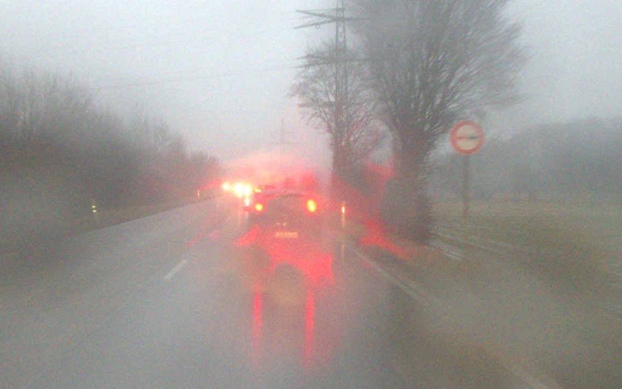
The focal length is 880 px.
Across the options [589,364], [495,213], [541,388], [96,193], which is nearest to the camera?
[541,388]

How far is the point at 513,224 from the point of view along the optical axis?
51.2ft

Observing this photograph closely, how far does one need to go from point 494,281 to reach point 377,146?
315cm

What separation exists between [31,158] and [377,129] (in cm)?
3135

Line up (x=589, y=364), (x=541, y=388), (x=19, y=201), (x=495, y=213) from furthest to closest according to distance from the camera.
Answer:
1. (x=19, y=201)
2. (x=495, y=213)
3. (x=589, y=364)
4. (x=541, y=388)

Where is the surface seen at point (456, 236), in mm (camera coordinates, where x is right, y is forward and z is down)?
(2550, 15546, 697)

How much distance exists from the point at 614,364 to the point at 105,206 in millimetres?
26780

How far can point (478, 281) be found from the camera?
1490 cm

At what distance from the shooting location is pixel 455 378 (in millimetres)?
15572

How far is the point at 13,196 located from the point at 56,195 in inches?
272

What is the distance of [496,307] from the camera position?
11.3 m

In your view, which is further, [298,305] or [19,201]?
[19,201]

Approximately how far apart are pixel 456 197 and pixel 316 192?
3.97 m

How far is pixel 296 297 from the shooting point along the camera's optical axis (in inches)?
718

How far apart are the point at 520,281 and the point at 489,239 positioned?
2.73 m

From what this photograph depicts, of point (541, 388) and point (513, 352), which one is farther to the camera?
point (513, 352)

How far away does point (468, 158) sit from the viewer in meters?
15.6

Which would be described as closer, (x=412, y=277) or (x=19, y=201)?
(x=412, y=277)

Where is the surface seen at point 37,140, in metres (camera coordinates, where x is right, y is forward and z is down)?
(-13.74, 43.84, -2.60)

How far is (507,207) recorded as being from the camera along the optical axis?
15.5 m

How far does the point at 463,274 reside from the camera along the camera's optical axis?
1382 cm

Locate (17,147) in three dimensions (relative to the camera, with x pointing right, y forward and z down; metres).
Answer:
(-14.43, 42.80, -2.18)

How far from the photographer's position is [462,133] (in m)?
15.6
